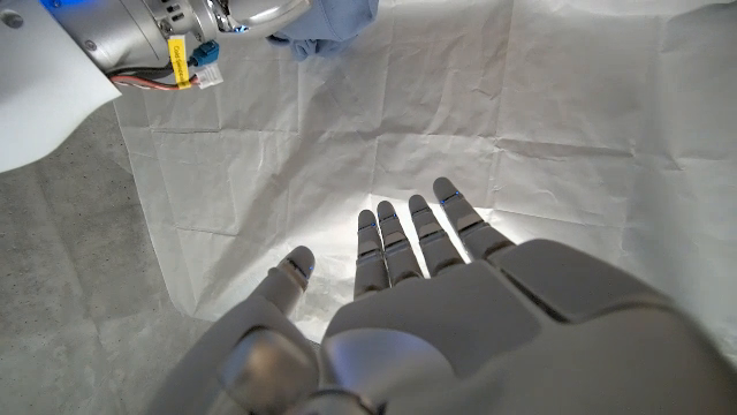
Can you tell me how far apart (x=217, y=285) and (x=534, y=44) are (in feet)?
3.48

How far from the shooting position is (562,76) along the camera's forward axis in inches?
18.08

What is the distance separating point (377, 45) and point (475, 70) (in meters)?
0.22

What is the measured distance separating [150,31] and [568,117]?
590 mm

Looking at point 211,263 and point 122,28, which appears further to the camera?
point 211,263

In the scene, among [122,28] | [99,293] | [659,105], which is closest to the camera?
[122,28]

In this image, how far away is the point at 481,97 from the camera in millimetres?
486

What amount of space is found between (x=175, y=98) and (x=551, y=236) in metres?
0.99

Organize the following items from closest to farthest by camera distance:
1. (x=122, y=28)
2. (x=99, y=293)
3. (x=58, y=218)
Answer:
(x=122, y=28)
(x=58, y=218)
(x=99, y=293)

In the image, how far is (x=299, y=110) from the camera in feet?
2.16

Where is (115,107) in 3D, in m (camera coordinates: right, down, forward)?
(-0.761, -0.301, 0.788)

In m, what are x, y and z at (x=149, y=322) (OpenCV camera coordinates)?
(-0.847, 0.394, 1.016)

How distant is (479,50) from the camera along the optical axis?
1.599ft

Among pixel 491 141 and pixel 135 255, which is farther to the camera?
pixel 135 255

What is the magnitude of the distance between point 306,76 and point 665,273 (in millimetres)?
823

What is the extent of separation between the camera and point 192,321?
4.009 feet

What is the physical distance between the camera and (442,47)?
513mm

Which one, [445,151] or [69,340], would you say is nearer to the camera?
[445,151]

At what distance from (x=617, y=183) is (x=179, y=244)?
122.0 centimetres

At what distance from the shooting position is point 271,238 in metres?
0.72

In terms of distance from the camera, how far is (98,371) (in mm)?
869

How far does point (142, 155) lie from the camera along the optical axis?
83.1cm

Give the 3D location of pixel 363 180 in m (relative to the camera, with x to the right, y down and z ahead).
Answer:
(0.001, -0.069, 0.574)
